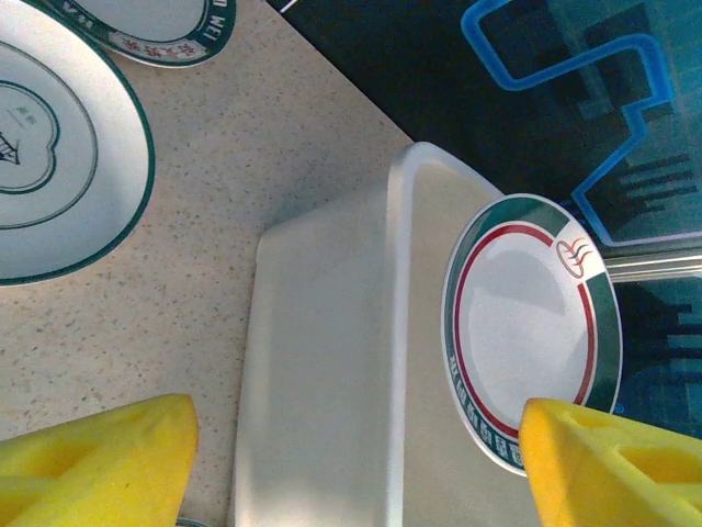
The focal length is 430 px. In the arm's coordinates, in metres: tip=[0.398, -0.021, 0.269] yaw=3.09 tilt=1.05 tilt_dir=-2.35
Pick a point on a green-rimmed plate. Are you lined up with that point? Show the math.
Green-rimmed plate: pixel (169, 33)
Where the gripper would land if lowered vertically: (41, 381)
Offset right in the picture ≈ 0.043 m
Offset up in the picture ≈ 0.272 m
Picture right, in the arm's axes = (cos(yaw), sin(yaw)) = (cos(3.09), sin(3.09)) = (-0.999, 0.052)
Picture up, in the arm's axes = (-sin(yaw), cos(yaw)) = (-0.052, -0.999)
Move = offset right × picture right + offset up × picture up = 0.043 × (-0.999, 0.052) + 0.272 × (-0.052, -0.999) = (-0.057, -0.269) m
Target = tip + move = (0.398, -0.021) + (-0.057, -0.269) = (0.341, -0.290) m
Length of the move = √((-0.057)² + (-0.269)²) = 0.275 m
Lined up (within 0.02 m)? 0.275 ≥ 0.02, so no
